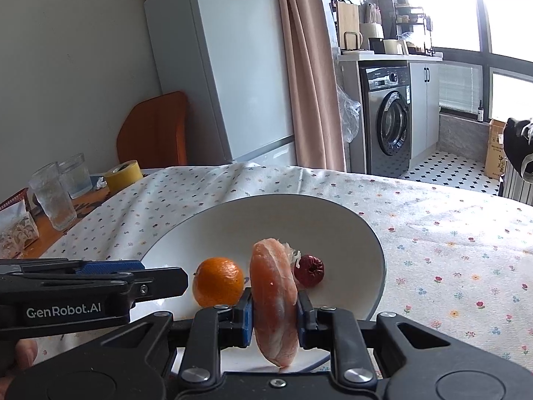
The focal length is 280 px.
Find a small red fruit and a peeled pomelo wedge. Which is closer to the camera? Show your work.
Small red fruit: at (309, 271), depth ≈ 21.5 cm
Peeled pomelo wedge: at (274, 291), depth ≈ 12.0 cm
Compare the depths: 12.0 < 21.5
Closer to the camera: peeled pomelo wedge
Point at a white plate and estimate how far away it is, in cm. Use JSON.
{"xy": [317, 227], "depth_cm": 25.6}
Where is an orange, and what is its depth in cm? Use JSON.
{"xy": [218, 282], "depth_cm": 17.3}
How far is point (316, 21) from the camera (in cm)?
91.7
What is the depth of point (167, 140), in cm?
100.7
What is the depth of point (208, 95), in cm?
90.0
